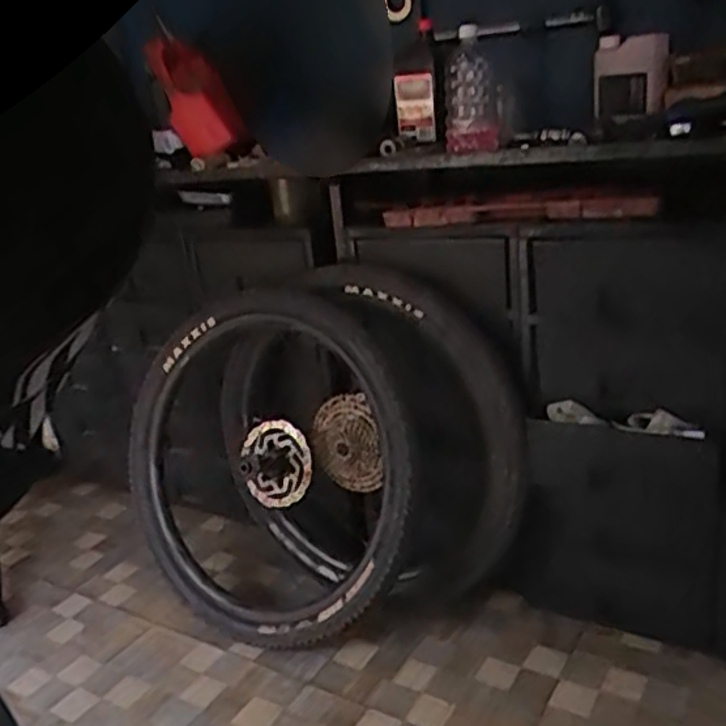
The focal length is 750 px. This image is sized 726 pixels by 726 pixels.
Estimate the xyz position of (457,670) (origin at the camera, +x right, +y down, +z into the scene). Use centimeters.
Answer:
(16.7, 54.3, 131.6)

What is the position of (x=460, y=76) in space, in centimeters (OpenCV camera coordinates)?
(15.7, -46.3, 120.5)

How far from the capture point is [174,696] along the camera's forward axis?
4.440 ft

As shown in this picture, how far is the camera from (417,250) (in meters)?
1.307

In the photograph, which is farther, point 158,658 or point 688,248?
point 158,658

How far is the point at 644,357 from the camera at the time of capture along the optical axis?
1124 millimetres

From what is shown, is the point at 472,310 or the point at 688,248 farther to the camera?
the point at 472,310

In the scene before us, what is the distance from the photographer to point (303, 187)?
151.8 centimetres

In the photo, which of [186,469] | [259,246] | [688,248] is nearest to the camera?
[688,248]

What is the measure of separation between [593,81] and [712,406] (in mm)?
628

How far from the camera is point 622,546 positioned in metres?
1.243

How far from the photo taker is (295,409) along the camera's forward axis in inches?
60.48

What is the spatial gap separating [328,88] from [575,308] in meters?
0.823

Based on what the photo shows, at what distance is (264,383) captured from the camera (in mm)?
1559

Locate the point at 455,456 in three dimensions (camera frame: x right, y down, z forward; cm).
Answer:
(16.5, 16.7, 133.4)

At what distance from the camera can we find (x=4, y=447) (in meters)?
0.309

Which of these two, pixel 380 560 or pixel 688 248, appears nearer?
pixel 688 248

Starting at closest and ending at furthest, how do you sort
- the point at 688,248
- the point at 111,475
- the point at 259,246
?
the point at 688,248, the point at 259,246, the point at 111,475

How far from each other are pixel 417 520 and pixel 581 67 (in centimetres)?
89.3

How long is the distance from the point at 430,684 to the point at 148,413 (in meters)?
0.760

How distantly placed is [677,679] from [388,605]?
0.524 meters

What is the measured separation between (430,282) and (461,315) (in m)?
0.078

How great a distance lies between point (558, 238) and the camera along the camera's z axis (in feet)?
3.862
